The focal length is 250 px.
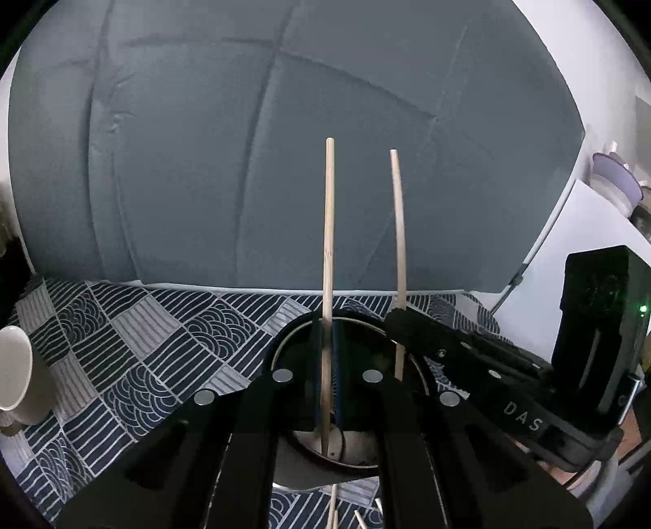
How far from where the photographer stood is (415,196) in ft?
1.10

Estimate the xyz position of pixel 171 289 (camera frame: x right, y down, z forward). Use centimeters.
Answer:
(-22.5, 3.5, 32.1)

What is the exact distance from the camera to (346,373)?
8.1 centimetres

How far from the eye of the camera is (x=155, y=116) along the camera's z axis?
0.577 feet

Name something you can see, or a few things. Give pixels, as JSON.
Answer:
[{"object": "mug", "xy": [14, 374]}]

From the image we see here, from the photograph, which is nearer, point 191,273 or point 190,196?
point 190,196

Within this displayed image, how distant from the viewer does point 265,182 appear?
266 millimetres

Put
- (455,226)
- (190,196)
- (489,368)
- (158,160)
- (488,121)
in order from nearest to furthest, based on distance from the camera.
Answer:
1. (489,368)
2. (158,160)
3. (190,196)
4. (488,121)
5. (455,226)

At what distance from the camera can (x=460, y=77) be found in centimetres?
22.5

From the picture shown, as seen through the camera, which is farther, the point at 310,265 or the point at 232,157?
the point at 310,265

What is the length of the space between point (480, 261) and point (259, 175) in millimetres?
518

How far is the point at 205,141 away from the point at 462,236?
0.45 meters

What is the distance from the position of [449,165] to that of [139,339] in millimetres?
482

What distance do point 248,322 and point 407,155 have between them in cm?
30.5

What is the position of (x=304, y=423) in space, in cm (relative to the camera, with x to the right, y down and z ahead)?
(-0.6, 4.8, 6.5)

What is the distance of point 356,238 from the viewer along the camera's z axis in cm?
35.9

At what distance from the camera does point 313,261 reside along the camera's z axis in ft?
1.20

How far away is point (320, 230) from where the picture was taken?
33.2cm
